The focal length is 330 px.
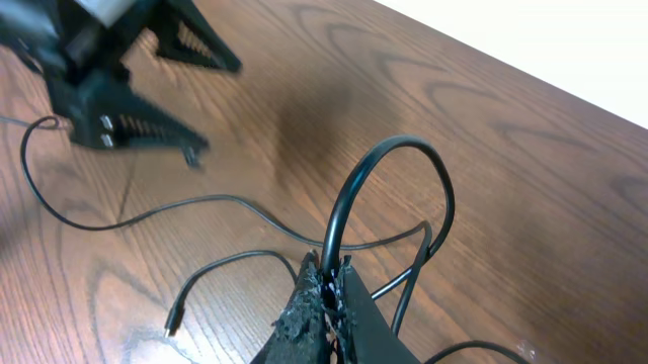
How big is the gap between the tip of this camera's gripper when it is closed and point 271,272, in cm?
26.9

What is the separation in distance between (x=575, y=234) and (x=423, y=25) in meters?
0.365

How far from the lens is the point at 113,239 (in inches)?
15.40

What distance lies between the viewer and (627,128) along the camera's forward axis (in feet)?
1.274

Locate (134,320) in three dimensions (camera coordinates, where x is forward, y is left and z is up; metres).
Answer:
(0.342, 0.196, -0.147)

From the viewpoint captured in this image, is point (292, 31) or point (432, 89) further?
point (292, 31)

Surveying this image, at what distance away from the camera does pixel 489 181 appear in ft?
1.231

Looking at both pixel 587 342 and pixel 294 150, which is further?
pixel 294 150

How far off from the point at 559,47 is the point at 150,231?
1.784ft

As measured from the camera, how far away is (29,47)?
20.3cm

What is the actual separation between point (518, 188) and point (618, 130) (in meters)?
0.150

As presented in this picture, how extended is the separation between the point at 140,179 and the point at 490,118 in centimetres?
46.1

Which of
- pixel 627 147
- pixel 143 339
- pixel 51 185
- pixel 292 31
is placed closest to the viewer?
pixel 143 339

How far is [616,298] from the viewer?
304 millimetres

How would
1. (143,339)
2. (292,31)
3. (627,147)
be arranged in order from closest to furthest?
(143,339) → (627,147) → (292,31)

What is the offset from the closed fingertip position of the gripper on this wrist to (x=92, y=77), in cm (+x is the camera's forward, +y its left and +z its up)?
(11.0, 14.4, 10.0)

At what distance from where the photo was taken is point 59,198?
1.410 ft

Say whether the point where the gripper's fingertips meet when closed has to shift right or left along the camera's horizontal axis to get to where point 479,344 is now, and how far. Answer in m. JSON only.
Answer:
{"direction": "right", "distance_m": 0.145}

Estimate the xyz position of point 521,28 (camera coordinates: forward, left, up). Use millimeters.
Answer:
(416, -257, 194)

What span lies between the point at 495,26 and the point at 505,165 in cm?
19.8

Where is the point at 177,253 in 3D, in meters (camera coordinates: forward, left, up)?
(0.373, 0.164, -0.083)

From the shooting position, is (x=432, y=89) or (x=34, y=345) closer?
(x=34, y=345)

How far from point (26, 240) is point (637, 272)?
26.56 inches

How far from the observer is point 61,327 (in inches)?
13.65

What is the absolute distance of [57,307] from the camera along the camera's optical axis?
358mm

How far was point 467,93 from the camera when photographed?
0.441 m

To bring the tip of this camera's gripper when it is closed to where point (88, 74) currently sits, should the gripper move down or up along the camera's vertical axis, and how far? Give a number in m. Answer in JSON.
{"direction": "up", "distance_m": 0.102}
